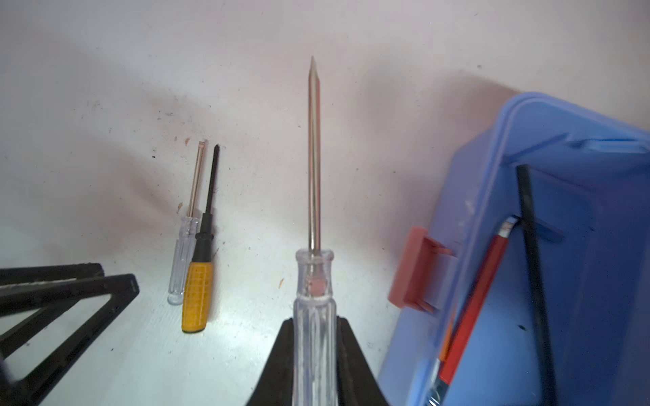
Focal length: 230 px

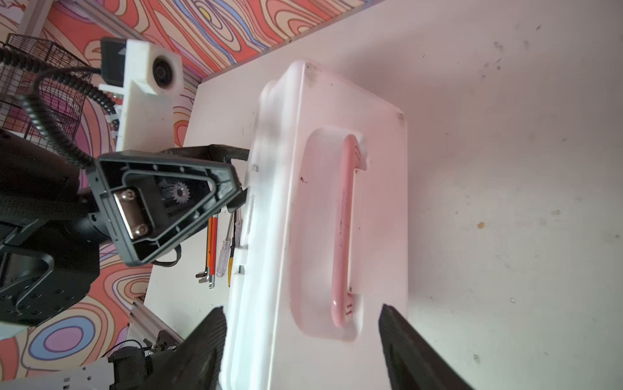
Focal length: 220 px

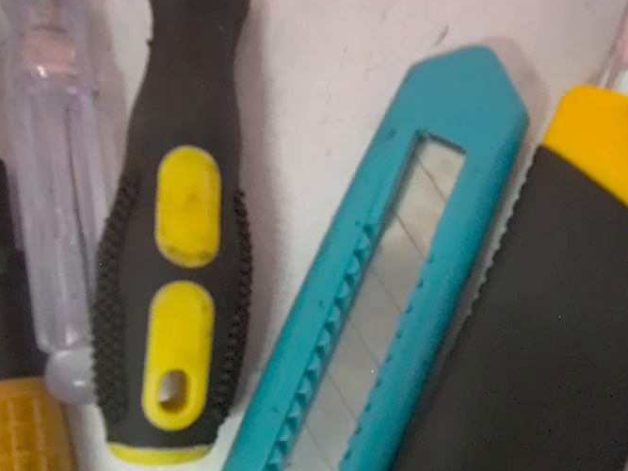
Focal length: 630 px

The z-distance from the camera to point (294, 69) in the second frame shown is 165 mm.
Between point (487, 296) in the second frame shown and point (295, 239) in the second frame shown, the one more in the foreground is point (295, 239) in the second frame shown.
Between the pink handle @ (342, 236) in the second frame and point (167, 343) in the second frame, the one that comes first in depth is the pink handle @ (342, 236) in the second frame.
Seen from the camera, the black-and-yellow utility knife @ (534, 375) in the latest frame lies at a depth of 97 mm.
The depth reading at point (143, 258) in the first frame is 221 mm.
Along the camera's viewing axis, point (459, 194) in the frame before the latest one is 279 mm out.
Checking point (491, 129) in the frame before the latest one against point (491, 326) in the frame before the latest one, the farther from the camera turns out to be point (491, 129) in the frame before the latest one.
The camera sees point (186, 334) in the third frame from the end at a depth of 211 mm.
